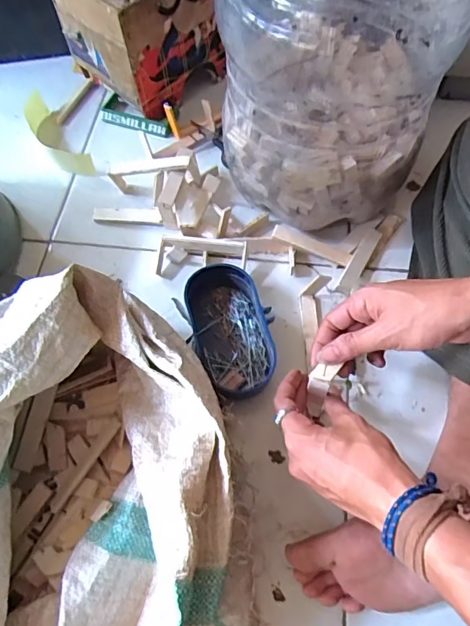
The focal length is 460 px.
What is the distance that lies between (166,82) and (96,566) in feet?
2.021

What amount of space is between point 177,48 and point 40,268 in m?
0.360

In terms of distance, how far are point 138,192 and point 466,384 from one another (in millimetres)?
477

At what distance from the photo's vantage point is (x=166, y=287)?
1.903 ft

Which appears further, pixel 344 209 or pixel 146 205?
pixel 146 205

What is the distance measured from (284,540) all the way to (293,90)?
425mm

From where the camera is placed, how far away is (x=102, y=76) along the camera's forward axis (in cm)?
67.6

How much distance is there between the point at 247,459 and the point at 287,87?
0.368 m

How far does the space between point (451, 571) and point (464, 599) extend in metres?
0.014

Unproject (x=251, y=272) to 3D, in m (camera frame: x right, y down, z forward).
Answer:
(0.021, -0.051, 0.588)

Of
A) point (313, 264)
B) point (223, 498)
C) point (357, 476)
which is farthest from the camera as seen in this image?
point (313, 264)

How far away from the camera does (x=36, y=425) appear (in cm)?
48.4

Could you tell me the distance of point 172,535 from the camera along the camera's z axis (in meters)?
0.348

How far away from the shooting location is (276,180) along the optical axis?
0.518m

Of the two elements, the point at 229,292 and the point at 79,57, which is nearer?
the point at 229,292

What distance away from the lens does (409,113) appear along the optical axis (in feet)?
1.494

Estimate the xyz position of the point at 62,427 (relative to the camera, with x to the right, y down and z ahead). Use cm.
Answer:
(-18.1, 12.0, 48.4)

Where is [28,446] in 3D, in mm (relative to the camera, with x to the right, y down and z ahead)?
(-216, 140, 482)

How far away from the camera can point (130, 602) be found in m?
0.383

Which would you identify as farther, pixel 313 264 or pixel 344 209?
pixel 313 264

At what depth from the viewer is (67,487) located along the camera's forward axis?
469 mm

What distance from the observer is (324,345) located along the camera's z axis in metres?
0.417

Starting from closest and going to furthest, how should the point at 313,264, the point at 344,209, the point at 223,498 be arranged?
the point at 223,498 < the point at 344,209 < the point at 313,264
